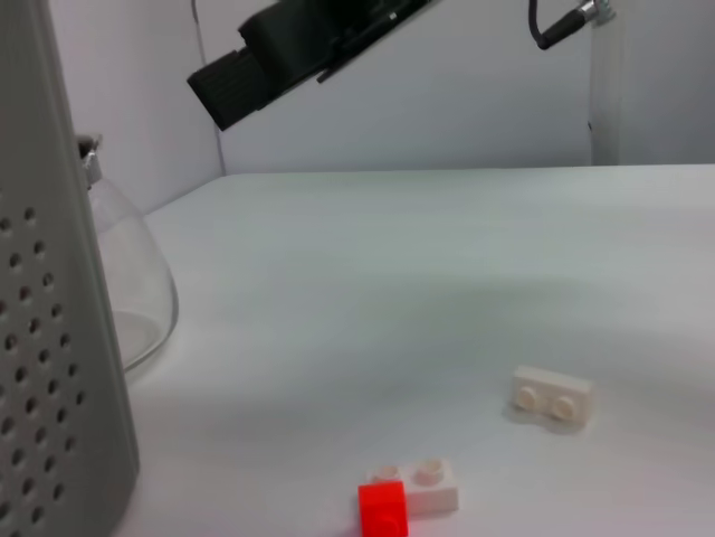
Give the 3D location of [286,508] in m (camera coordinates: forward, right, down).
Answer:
(0.249, -0.023, 0.086)

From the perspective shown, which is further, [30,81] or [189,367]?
[189,367]

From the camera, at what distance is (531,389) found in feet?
0.951

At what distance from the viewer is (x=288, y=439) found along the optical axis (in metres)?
0.288

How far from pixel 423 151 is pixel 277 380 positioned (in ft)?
1.448

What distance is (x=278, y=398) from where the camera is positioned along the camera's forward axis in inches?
12.57

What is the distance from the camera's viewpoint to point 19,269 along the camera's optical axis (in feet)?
0.628

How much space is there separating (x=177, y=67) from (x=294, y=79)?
1.673 feet

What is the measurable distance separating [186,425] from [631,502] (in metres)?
0.184

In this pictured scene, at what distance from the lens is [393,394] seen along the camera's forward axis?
313 millimetres

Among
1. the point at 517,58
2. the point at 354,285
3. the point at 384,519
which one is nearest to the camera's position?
the point at 384,519

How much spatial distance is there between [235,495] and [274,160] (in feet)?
1.795

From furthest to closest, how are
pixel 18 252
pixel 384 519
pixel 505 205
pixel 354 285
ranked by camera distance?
pixel 505 205, pixel 354 285, pixel 384 519, pixel 18 252

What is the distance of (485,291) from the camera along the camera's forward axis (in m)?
0.408

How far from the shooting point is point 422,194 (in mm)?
617

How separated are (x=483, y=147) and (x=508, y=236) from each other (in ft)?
0.778

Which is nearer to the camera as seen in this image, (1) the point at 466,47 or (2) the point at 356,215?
(2) the point at 356,215

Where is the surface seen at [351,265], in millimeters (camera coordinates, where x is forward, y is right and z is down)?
(469, 0, -5)

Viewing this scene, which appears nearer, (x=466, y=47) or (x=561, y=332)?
(x=561, y=332)

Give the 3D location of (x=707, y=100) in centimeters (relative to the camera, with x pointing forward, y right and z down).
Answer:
(64.9, 33.7, -16.3)

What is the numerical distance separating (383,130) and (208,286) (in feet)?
1.098

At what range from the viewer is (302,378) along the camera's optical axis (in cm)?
33.4

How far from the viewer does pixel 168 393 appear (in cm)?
33.4
